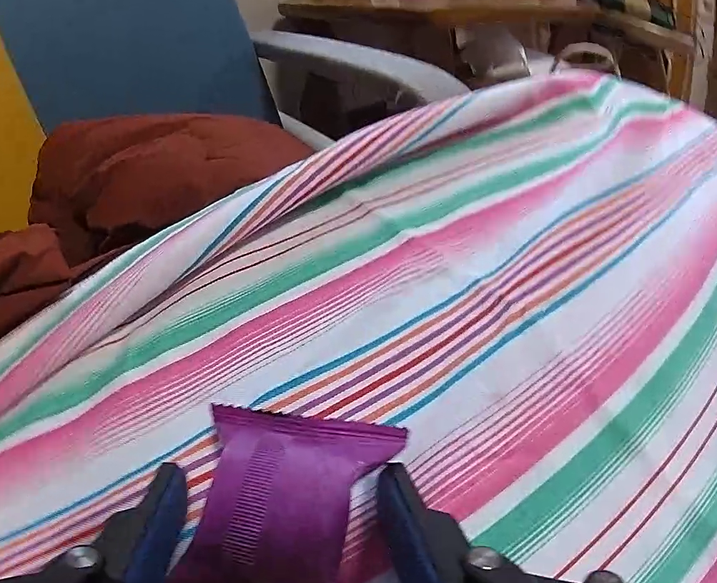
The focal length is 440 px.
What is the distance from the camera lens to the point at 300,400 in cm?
14.2

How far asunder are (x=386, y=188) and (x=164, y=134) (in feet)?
0.869

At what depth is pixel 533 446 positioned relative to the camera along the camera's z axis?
0.400 ft

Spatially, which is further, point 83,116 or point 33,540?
point 83,116

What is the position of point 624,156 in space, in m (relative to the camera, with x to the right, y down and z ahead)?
(0.175, -0.092, 0.240)

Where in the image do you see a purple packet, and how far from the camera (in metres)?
(284, 528), 0.088 metres

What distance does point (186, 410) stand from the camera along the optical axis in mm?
142

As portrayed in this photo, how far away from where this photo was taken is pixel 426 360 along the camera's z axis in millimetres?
149

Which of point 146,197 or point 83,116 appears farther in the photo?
point 83,116

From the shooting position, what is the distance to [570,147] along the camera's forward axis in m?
0.246

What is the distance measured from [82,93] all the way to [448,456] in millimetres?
705

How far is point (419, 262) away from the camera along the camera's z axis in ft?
0.602

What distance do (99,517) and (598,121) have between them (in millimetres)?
373

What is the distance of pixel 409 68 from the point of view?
0.421 metres

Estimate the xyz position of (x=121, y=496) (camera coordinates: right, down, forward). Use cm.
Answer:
(-7.8, 6.7, 11.9)

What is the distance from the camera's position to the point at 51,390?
15.3 cm

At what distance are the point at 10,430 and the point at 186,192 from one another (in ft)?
0.785

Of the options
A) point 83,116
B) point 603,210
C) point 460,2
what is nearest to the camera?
point 603,210
